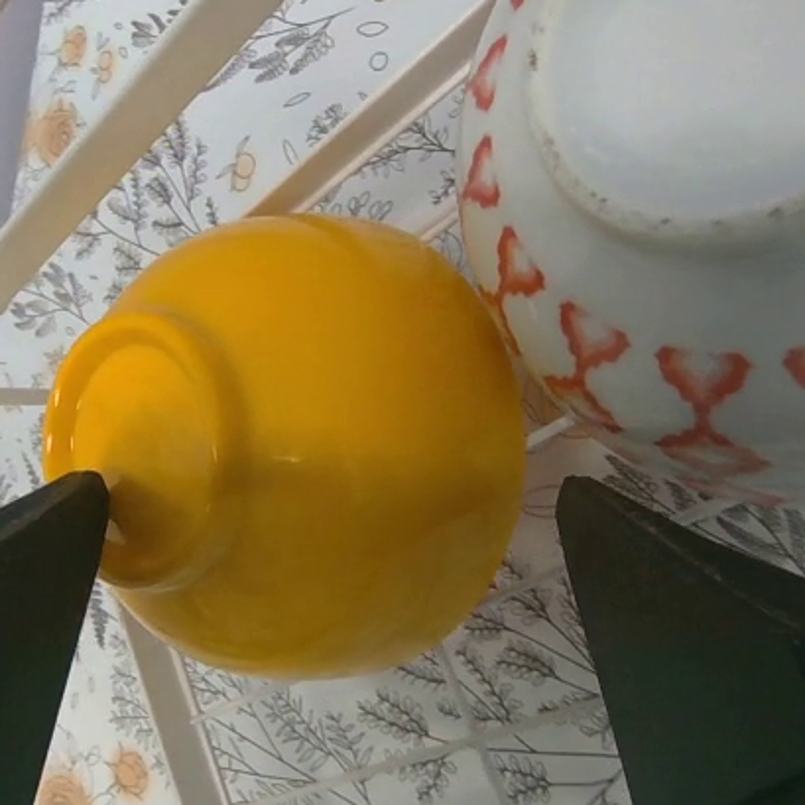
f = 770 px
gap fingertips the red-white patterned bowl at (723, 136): 91 mm.
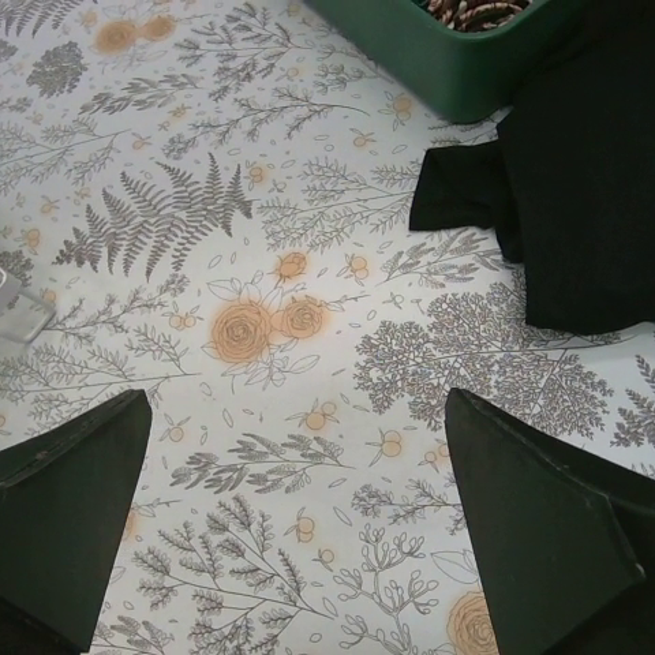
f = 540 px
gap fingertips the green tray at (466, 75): 269 mm.
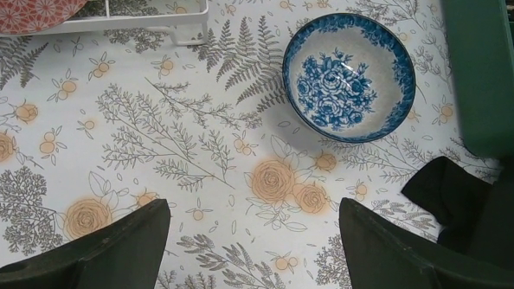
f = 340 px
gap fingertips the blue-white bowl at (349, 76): 236 mm.
